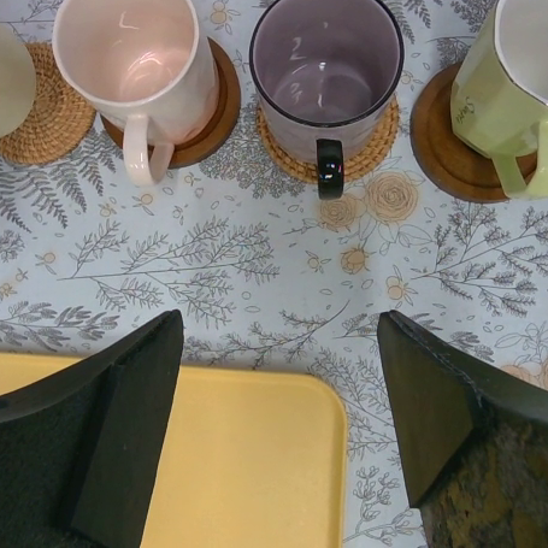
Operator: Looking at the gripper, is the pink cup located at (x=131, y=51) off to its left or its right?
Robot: The answer is left.
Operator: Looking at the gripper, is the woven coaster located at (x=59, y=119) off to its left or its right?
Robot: The answer is left.
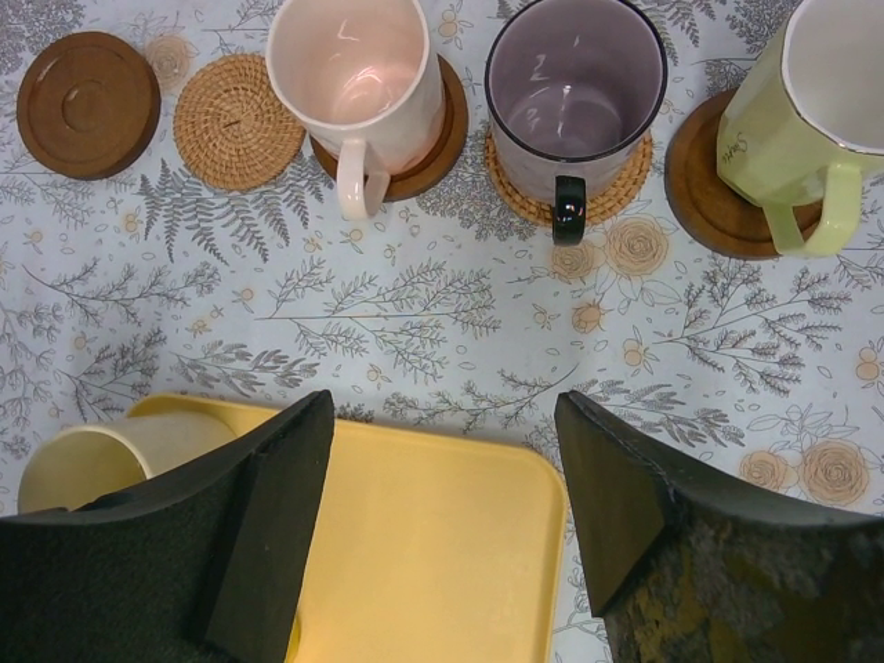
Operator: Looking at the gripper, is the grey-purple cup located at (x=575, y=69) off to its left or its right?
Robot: The answer is right.
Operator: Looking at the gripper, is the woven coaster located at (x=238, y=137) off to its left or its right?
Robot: The answer is left.
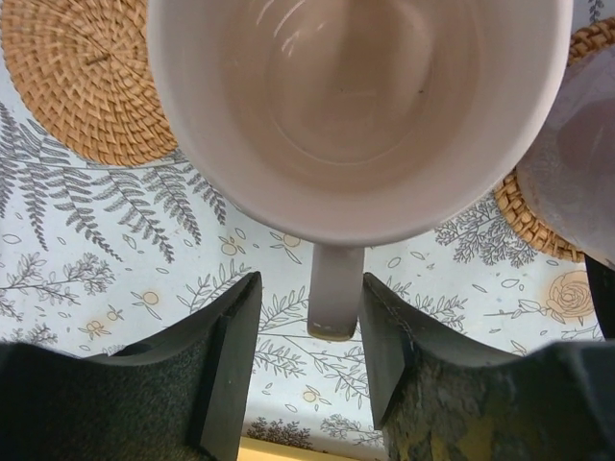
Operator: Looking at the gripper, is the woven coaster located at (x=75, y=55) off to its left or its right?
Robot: The answer is left.
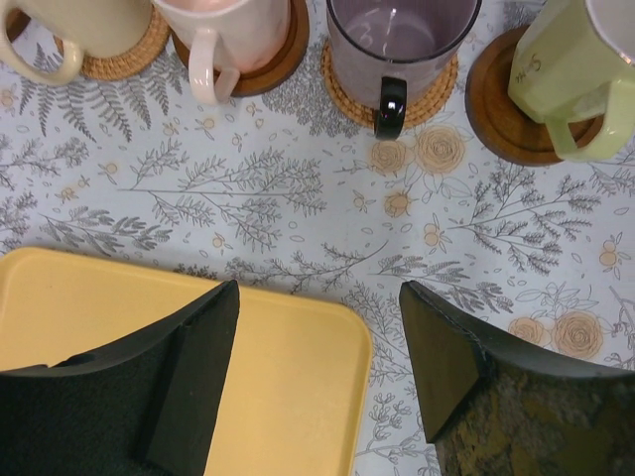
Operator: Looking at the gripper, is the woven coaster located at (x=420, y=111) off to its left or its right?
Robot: The answer is right.
